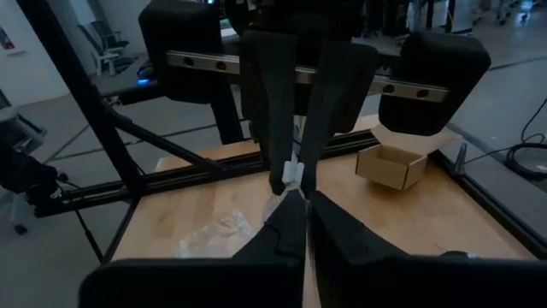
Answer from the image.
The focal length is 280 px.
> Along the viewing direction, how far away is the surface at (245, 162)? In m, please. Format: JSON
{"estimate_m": 0.744}
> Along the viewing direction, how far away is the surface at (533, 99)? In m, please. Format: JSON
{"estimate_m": 2.173}
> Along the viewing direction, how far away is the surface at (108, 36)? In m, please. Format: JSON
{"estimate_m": 4.251}
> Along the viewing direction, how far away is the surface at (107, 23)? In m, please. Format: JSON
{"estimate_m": 4.554}
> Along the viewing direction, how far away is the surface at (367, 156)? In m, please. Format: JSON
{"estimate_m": 0.560}
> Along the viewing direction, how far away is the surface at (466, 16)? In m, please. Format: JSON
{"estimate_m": 4.072}
